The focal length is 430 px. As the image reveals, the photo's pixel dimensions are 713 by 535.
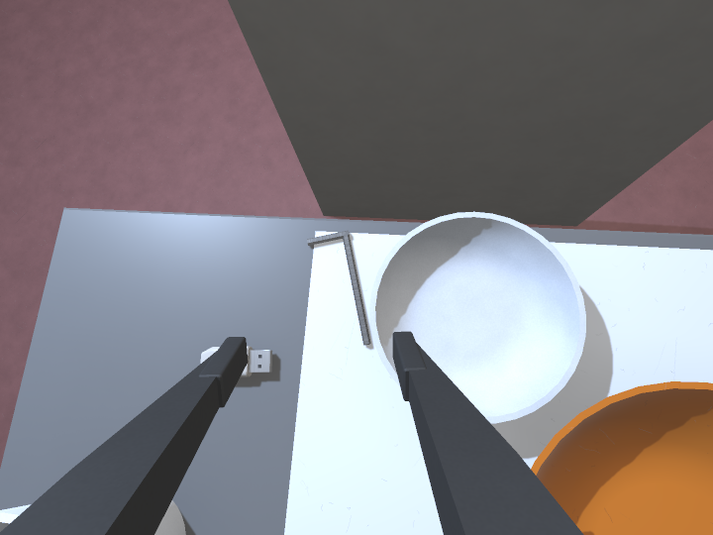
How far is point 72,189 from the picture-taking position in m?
1.359

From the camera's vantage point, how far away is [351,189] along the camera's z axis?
1.068m

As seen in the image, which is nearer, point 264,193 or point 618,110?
point 618,110

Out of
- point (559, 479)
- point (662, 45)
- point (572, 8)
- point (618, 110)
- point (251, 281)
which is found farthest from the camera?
point (618, 110)

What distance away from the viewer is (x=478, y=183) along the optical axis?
0.982 m

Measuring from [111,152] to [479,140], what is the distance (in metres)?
1.184

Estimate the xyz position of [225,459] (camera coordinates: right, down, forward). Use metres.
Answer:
(-0.071, 0.104, 0.231)

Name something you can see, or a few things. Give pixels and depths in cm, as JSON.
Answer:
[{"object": "hex key", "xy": [353, 277], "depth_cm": 24.4}, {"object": "bowl", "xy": [483, 310], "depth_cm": 23.4}]

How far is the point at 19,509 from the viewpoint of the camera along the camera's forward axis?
15.5cm

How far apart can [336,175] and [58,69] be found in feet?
3.896

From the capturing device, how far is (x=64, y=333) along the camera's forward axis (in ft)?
0.836

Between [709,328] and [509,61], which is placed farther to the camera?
[509,61]

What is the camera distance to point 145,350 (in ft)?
0.815

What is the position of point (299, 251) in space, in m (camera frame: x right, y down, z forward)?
(-0.034, -0.010, 0.255)

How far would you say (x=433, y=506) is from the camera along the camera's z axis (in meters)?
0.217

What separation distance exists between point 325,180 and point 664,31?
682mm

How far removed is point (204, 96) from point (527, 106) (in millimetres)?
1093

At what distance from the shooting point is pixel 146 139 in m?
1.381
